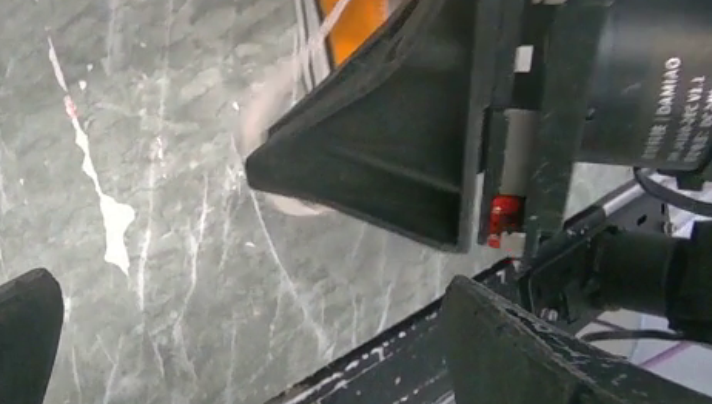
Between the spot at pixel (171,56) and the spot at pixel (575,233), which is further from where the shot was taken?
spot at pixel (575,233)
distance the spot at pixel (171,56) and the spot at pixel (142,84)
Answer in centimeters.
2.1
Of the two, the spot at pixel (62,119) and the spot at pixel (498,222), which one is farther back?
spot at pixel (62,119)
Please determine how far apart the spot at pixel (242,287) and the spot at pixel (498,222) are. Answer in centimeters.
19.5
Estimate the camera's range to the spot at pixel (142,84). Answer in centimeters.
31.4
